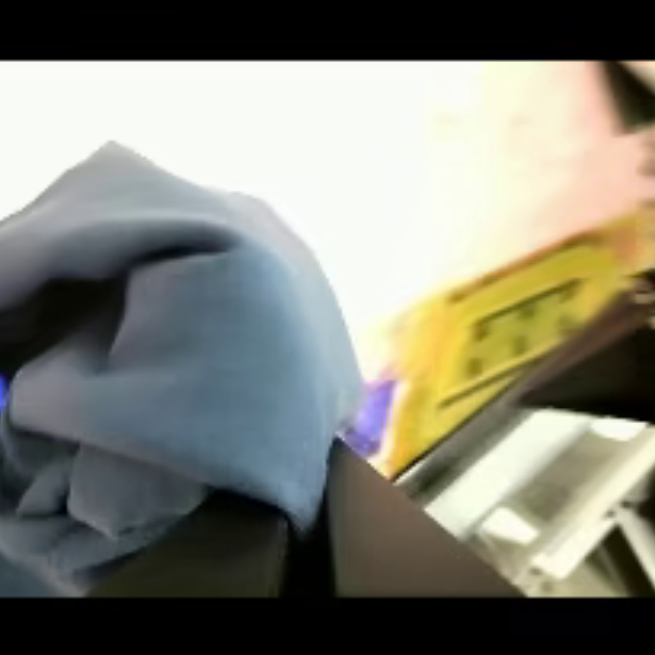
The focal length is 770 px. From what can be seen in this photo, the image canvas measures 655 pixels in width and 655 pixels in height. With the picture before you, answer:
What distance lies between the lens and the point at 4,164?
0.496 m

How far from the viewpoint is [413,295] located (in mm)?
627

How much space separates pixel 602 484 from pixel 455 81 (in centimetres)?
37.2

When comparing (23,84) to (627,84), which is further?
(627,84)

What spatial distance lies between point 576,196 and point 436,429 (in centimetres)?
26.6

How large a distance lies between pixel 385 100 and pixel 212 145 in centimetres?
15.8

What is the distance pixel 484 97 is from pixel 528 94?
52 millimetres

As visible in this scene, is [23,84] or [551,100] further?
[551,100]

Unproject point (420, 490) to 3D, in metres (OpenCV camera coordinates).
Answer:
(0.074, 0.130, 0.613)

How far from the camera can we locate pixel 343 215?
607 mm

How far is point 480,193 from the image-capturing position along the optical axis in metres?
0.670

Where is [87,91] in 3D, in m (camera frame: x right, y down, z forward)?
(-0.164, -0.162, 0.523)

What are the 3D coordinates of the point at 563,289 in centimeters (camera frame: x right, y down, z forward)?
(21.3, -3.4, 69.8)

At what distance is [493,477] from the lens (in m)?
0.623

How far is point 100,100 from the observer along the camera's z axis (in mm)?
526

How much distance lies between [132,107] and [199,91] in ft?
0.172

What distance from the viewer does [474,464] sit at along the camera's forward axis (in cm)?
62.1

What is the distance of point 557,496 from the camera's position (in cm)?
65.6

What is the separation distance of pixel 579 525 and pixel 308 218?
33.9 centimetres

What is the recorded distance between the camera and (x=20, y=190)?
0.497 meters
